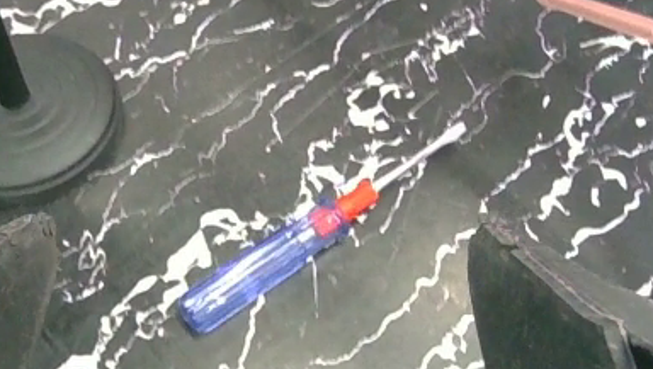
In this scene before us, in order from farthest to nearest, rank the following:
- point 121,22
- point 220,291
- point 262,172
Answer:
point 121,22 → point 262,172 → point 220,291

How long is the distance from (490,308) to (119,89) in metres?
0.349

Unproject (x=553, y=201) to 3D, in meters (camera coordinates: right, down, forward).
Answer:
(0.129, 0.009, 0.428)

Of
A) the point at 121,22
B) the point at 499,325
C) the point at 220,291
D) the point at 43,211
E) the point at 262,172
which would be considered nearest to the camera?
the point at 499,325

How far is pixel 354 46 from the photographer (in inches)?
18.52

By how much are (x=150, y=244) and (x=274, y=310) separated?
75mm

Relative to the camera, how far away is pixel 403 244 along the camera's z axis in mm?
405

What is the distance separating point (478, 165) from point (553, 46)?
0.113 m

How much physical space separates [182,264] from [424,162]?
150 millimetres

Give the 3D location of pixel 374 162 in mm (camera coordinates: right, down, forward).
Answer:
(27, -13, 429)

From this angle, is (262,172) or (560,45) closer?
(262,172)

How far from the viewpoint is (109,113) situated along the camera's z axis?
410mm

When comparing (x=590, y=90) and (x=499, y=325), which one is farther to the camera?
(x=590, y=90)

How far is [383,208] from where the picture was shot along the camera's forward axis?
415 mm

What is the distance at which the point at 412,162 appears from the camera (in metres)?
0.426

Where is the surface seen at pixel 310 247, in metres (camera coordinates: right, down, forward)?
(-0.009, 0.032, 0.386)

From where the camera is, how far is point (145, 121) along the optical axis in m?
0.428

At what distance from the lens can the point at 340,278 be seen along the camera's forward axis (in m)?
0.392

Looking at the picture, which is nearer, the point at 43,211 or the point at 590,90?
the point at 43,211

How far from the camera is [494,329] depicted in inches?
5.26

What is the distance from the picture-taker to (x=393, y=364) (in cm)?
37.2

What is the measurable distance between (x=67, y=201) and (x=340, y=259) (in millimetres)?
151

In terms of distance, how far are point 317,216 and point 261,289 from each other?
48 mm
